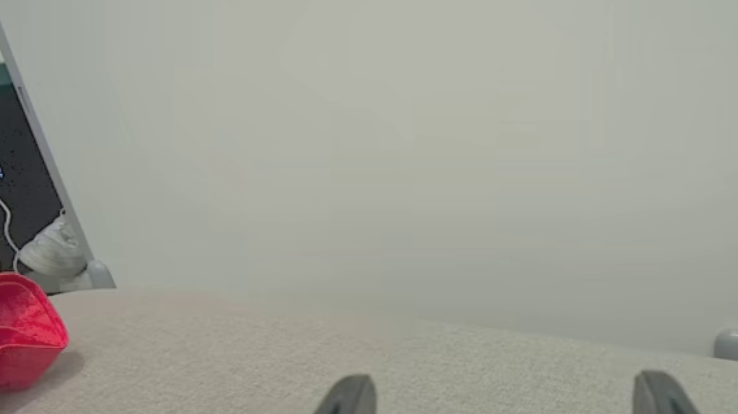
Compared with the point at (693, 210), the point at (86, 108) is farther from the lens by 42.1 cm.
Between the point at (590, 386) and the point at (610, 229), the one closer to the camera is the point at (590, 386).
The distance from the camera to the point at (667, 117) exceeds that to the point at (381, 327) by 12.1 cm.
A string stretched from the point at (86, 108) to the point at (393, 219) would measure 48.2 cm.
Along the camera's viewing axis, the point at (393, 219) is 77.5 cm out.
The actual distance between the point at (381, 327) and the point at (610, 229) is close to 30.3 cm.
